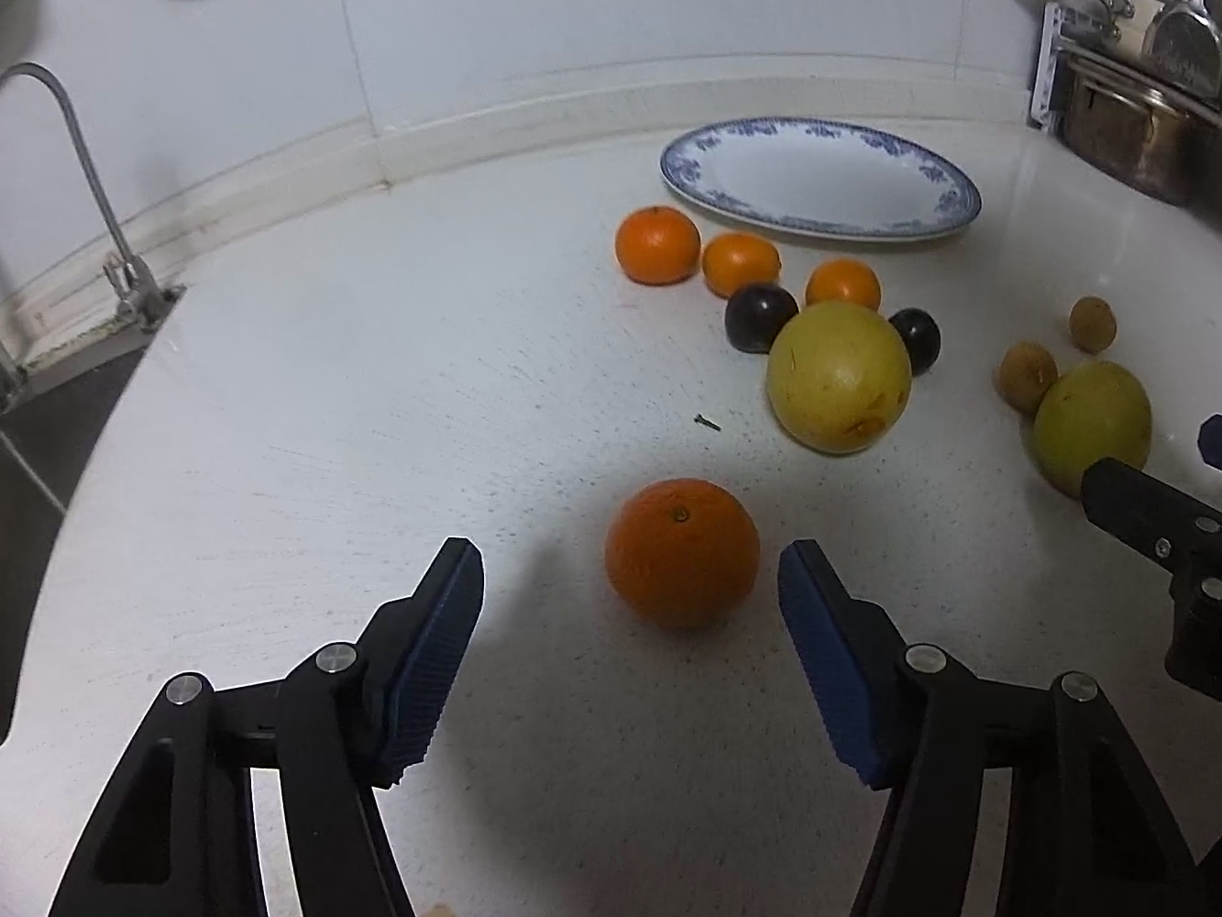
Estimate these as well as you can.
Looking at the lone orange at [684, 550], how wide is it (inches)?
1.5 inches.
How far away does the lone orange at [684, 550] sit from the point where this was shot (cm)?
12.7 centimeters.
